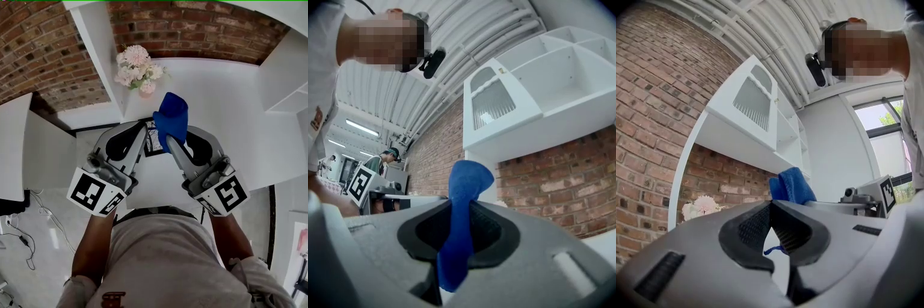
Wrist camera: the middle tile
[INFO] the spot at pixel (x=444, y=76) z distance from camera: 103.8 centimetres
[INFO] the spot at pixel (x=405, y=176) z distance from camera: 186.7 centimetres
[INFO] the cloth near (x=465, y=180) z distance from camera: 11.0 centimetres
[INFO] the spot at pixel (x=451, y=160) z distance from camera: 96.5 centimetres
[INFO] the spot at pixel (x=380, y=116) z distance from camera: 200.7 centimetres
